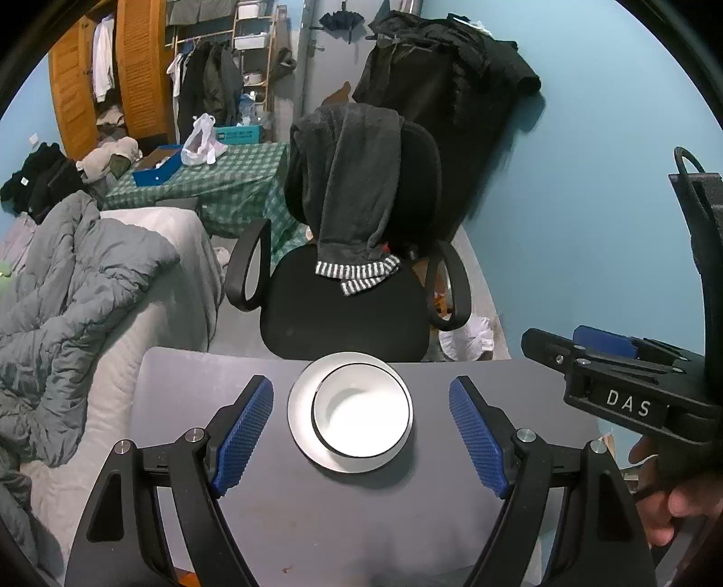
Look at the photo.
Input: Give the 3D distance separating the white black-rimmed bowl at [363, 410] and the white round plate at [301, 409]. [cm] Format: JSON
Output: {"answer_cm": 9.7}
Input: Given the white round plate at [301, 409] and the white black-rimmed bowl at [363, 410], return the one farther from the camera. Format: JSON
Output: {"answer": "white round plate"}
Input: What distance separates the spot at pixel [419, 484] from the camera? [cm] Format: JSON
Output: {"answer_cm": 34.6}
